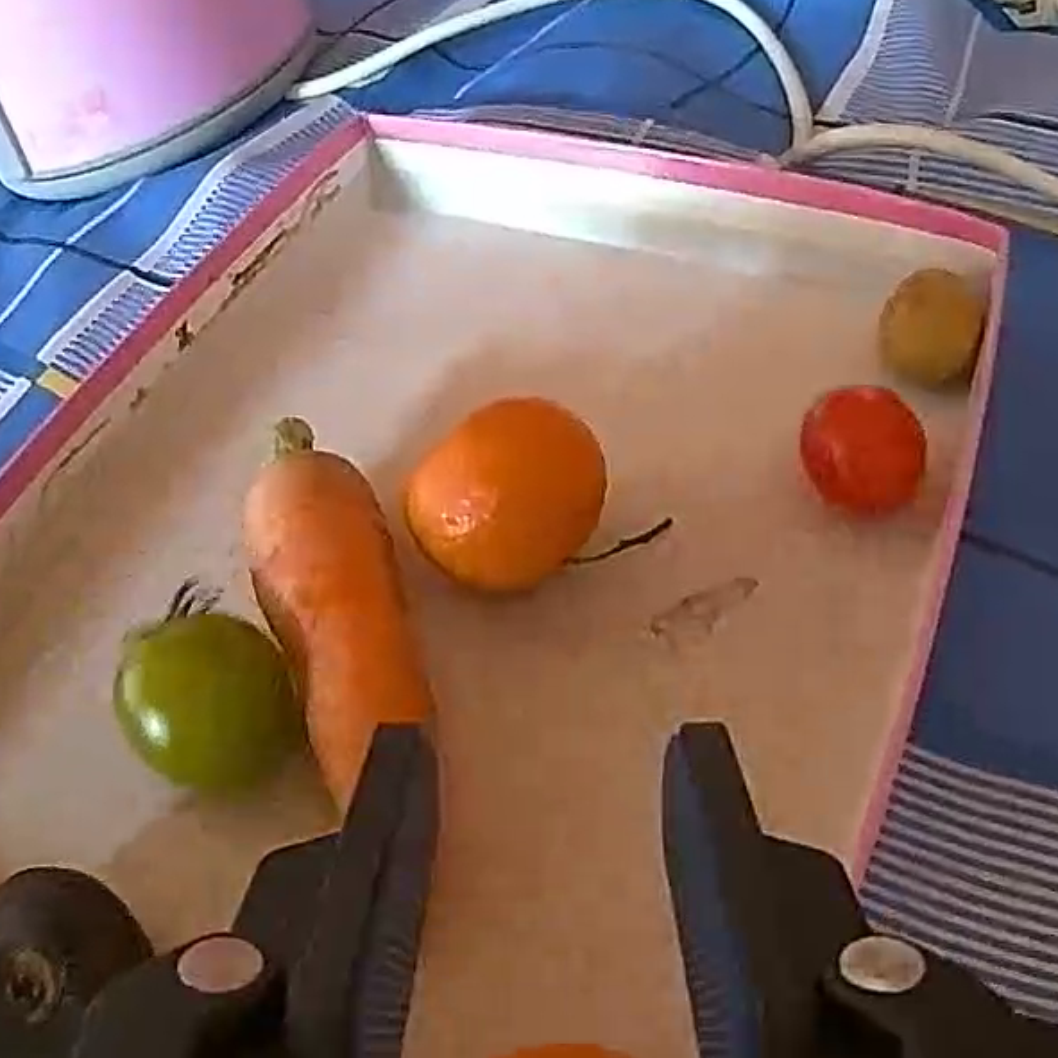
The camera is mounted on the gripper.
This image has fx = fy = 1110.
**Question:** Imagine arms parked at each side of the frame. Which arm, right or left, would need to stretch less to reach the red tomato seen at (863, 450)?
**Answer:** right

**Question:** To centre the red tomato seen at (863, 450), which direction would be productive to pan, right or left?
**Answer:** right

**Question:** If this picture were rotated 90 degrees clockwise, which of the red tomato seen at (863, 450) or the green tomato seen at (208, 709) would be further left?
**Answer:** the green tomato

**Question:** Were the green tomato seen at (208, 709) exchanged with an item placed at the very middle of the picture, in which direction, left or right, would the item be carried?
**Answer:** left

